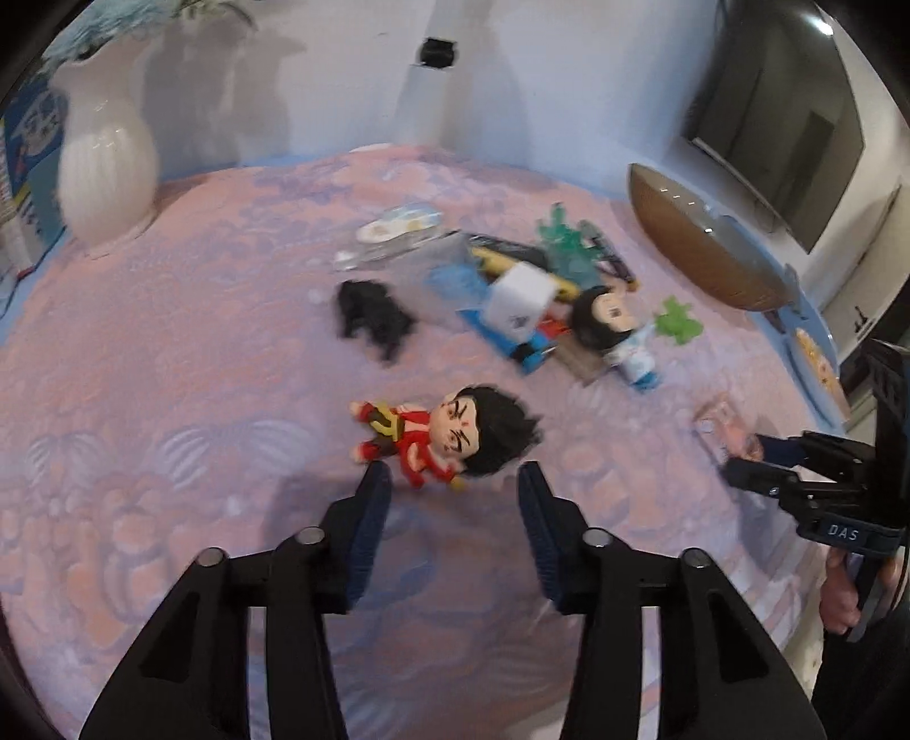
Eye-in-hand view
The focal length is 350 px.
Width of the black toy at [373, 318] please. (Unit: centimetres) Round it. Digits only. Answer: 3
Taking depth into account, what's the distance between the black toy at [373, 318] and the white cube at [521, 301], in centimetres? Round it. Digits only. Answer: 7
